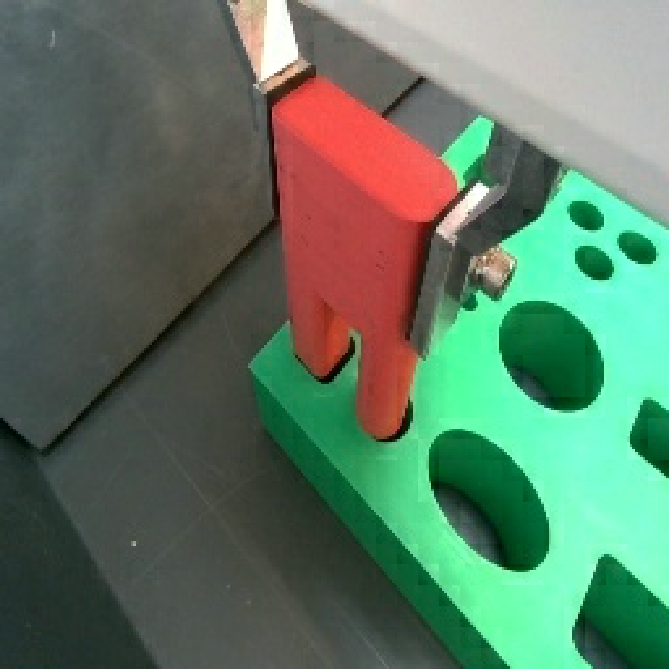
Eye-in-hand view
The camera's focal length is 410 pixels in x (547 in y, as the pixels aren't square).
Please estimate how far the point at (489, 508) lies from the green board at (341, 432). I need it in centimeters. 8.8 cm
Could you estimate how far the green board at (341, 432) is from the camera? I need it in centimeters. 19.1 cm
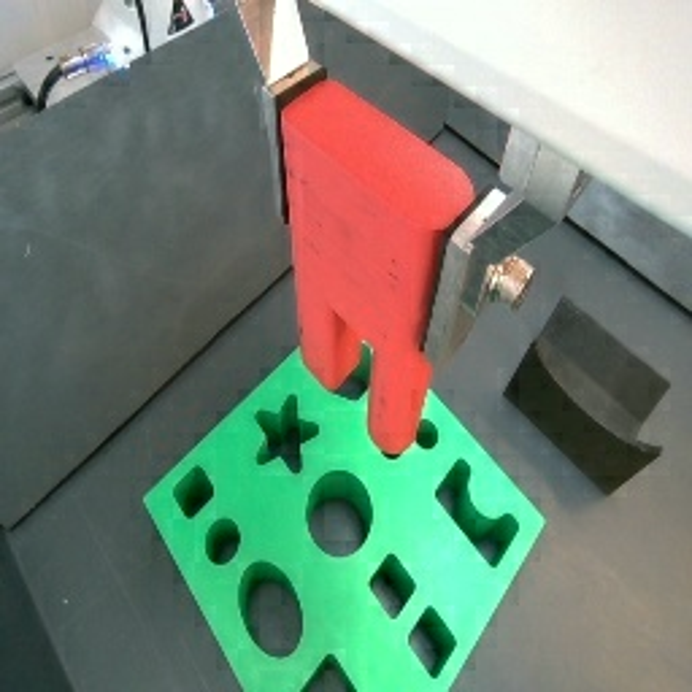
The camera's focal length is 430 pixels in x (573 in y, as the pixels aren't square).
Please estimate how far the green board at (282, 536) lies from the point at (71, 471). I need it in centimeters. 21.2 cm
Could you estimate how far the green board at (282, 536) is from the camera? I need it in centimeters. 32.3 cm
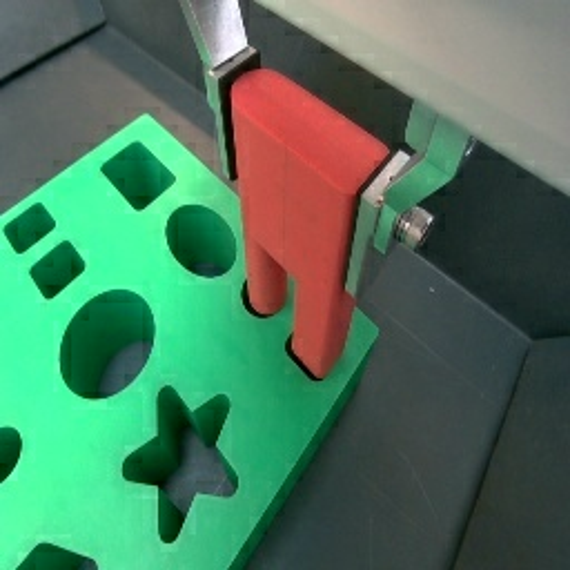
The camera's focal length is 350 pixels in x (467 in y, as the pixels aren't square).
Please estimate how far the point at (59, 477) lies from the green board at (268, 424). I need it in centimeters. 10.1 cm
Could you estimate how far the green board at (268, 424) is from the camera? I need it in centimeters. 17.6 cm
